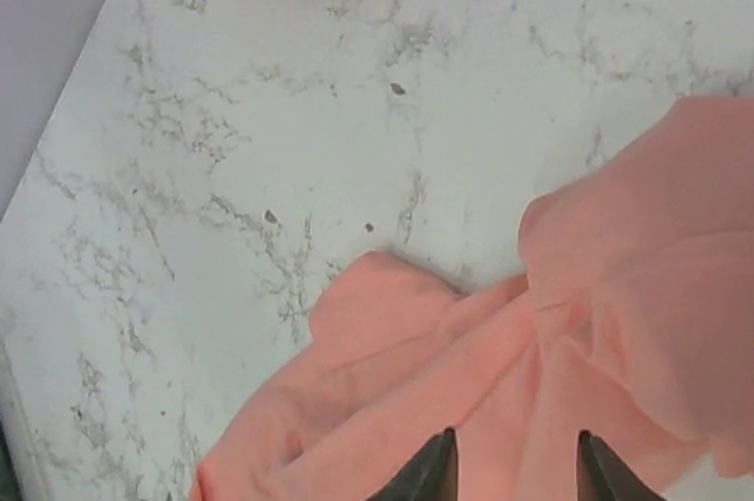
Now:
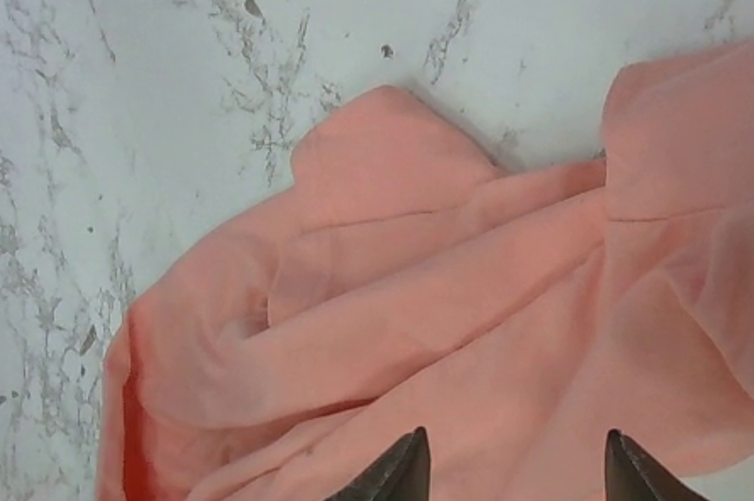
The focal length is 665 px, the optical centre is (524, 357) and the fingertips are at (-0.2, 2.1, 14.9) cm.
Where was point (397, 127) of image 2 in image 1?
[382, 280]
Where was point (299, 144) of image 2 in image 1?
[313, 309]
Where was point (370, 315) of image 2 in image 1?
[377, 426]
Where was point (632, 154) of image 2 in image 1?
[541, 261]
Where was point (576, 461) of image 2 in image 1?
out of view
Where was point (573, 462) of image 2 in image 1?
out of view
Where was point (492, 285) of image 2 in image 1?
[464, 381]
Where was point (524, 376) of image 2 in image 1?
[499, 450]
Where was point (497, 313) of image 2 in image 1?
[471, 403]
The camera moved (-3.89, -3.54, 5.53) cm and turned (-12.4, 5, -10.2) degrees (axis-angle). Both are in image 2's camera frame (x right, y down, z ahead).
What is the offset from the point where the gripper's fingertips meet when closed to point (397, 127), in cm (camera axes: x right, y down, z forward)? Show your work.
In image 1: (382, 280)
Lens distortion: small
With the camera's turn undone = (382, 280) rotated by (12.4, -5, 10.2) degrees = (341, 93)
Shift in x = 341 - 397 = -56 px
Pixels from centre = 341 - 524 = -183 px
Depth = (focal length · move right - pixels from centre · move ahead) / shift = (665 · (-3.89) - (-183) · 5.53) / (-56) = (-2586.85 - (-1011.99)) / (-56) = -1574.86 / (-56) = 28.1 cm
Right of the camera = (x - centre x) · depth / focal length = (397 - 524) · 28.1 / 665 = -5.4 cm
Down from the camera = (y - centre y) · depth / focal length = (127 - 357) · 28.1 / 665 = -9.7 cm
Offset = (right, down, depth) - fingertips = (-5.4, -9.7, 28.1) - (-0.2, 2.1, 14.9) = (-5.2, -11.8, 13.2) cm
Would closing now pinch that exact spot? no
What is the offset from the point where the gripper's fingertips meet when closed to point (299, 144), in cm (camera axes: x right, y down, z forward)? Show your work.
In image 1: (313, 309)
Lens distortion: small
With the camera's turn undone = (313, 309) rotated by (12.4, -5, 10.2) degrees = (262, 110)
Shift in x = 262 - 299 = -37 px
Pixels from centre = 262 - 524 = -262 px
Depth = (focal length · move right - pixels from centre · move ahead) / shift = (665 · (-3.89) - (-262) · 5.53) / (-37) = (-2586.85 - (-1448.86)) / (-37) = -1137.99 / (-37) = 30.8 cm
Right of the camera = (x - centre x) · depth / focal length = (299 - 524) · 30.8 / 665 = -10.4 cm
Down from the camera = (y - centre y) · depth / focal length = (144 - 357) · 30.8 / 665 = -9.9 cm
Offset = (right, down, depth) - fingertips = (-10.4, -9.9, 30.8) - (-0.2, 2.1, 14.9) = (-10.2, -12.0, 15.9) cm
Would closing now pinch that exact spot? no
